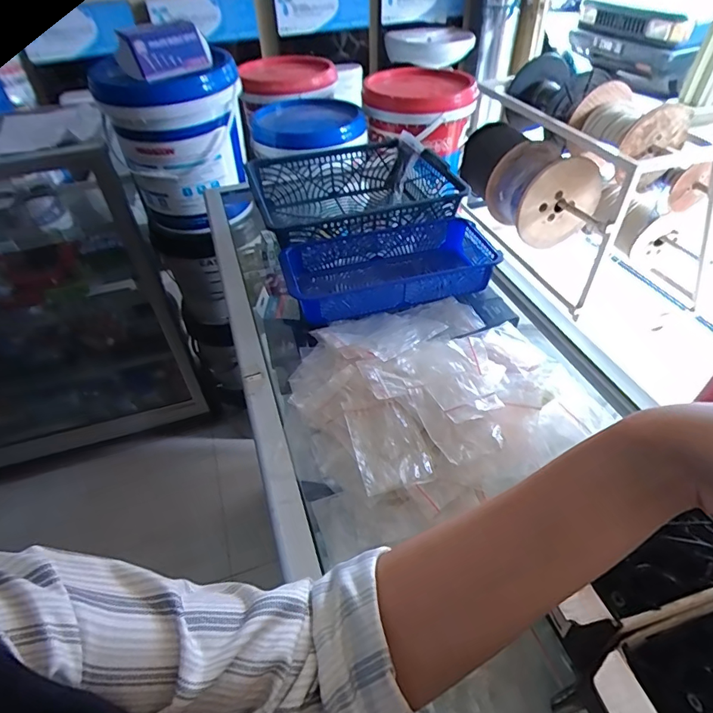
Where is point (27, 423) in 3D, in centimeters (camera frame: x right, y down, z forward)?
(-120.1, 24.5, 164.5)

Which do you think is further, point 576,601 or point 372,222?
point 372,222

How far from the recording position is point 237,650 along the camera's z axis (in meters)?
0.22

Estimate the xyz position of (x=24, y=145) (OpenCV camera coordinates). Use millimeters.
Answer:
(-1002, -636, 1362)

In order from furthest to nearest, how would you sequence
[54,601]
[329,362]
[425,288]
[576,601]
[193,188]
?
[193,188] → [425,288] → [329,362] → [576,601] → [54,601]

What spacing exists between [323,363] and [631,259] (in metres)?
2.28

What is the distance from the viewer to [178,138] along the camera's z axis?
956mm

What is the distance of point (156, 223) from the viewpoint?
44.46 inches

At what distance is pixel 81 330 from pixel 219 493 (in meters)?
0.74

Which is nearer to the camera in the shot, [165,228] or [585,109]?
[165,228]

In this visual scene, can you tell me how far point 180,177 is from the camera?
1001mm

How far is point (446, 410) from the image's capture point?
39.7 centimetres

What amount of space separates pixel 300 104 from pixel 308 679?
1.36 metres

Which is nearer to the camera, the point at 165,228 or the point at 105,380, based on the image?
the point at 165,228

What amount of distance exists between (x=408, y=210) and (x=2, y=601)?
1.862 feet

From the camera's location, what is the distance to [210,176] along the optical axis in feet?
3.43

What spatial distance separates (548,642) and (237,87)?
1.06 metres

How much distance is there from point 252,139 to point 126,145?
29.5 centimetres

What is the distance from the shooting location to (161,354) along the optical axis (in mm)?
1610

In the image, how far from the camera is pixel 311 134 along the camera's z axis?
119.1cm

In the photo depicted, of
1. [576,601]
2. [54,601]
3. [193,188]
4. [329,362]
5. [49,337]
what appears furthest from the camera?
[49,337]

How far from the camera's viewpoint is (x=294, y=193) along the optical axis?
0.76m

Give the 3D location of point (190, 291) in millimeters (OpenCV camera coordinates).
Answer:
(-468, -182, 1270)
